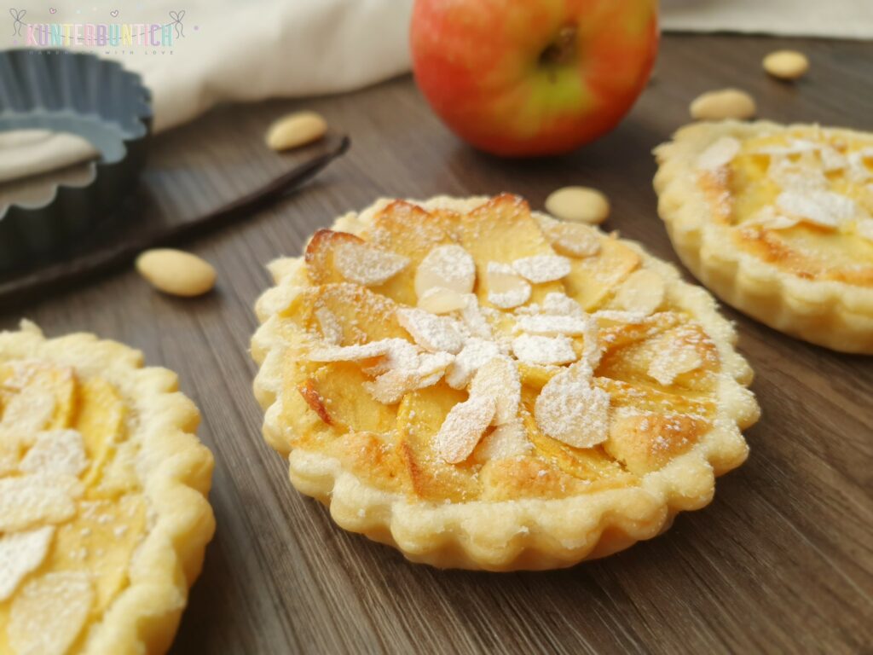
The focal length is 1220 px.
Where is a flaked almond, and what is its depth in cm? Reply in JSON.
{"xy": [574, 408], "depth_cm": 24.4}
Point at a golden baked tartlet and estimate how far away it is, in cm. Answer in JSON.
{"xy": [497, 384], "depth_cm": 24.8}
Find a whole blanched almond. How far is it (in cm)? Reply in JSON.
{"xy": [176, 271], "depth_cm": 31.4}
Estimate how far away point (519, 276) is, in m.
0.276
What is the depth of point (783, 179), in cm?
31.4
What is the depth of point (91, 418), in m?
0.251
